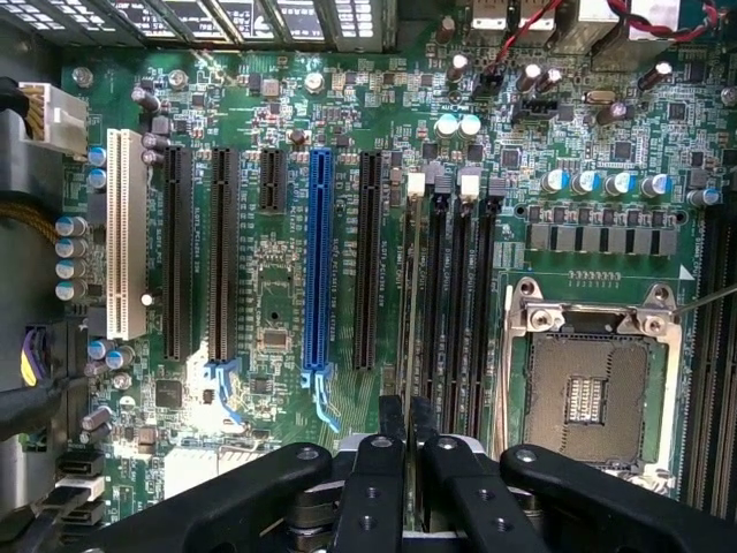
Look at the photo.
Prompt: Work out how far pixel 704,341 is from the camera's viewpoint. I need it in centimetres. Round it.
Response: 18 cm

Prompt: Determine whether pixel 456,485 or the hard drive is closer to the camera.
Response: can't see any hard drive

Prompt: Could you work out the distance between the square processor socket @ 590,396 and pixel 236,444, in centimetres? Round it.
Response: 15 cm

